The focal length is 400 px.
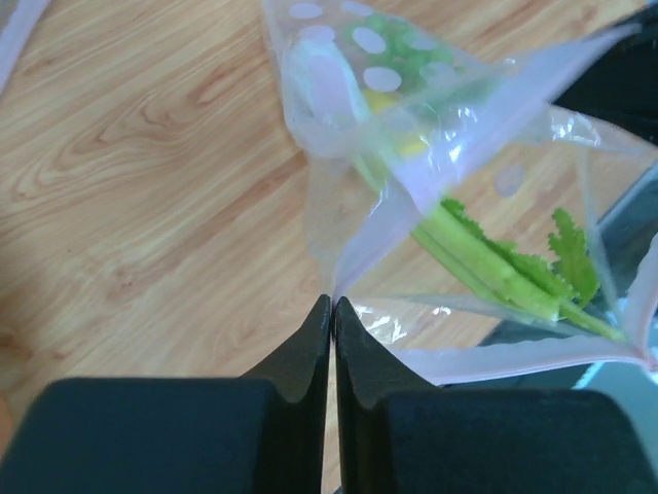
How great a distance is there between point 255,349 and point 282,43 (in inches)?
10.60

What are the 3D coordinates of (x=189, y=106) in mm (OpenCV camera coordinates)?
(-125, -123, 342)

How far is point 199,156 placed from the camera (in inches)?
13.57

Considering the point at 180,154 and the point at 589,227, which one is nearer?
the point at 180,154

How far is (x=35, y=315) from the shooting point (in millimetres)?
308

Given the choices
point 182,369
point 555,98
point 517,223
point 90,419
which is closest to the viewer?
point 90,419

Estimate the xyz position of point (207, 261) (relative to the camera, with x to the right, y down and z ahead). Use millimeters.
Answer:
(-111, 10, 347)

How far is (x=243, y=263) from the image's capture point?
35.6 cm

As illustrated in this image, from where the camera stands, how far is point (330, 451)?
0.09 metres

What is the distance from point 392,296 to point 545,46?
0.34 m

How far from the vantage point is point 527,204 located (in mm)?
458

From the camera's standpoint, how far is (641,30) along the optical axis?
112 mm

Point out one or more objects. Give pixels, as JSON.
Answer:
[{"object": "pink zip strip", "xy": [514, 357]}, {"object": "stalk", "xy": [494, 265]}]

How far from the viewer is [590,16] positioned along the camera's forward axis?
1.570 feet

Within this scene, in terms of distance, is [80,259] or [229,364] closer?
[80,259]

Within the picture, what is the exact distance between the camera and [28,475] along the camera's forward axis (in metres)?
0.03

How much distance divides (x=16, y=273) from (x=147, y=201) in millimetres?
109

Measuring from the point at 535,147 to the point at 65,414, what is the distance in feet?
1.68
